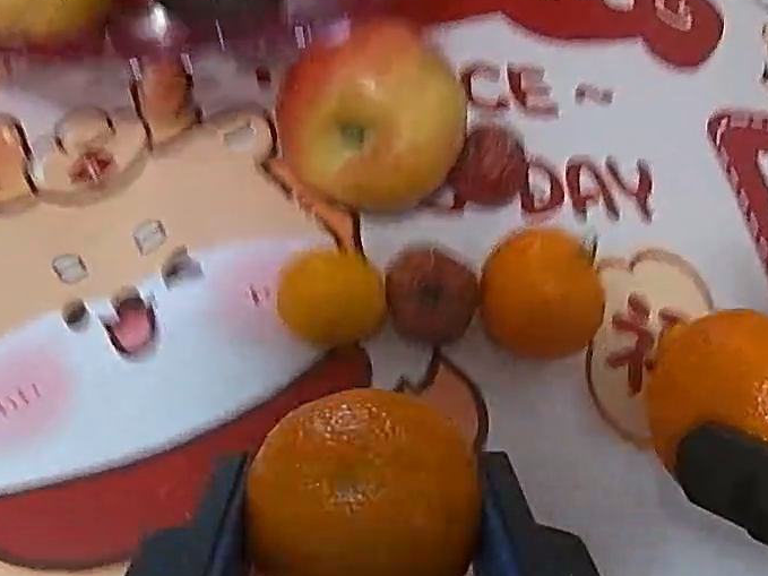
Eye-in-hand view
Would the lens need a shorter focus distance for the apple than for the orange seen at <364, 488>? Answer: no
If your eyes travel up the frame, which of the apple or the orange seen at <364, 488> is the final one they meet? Answer: the apple
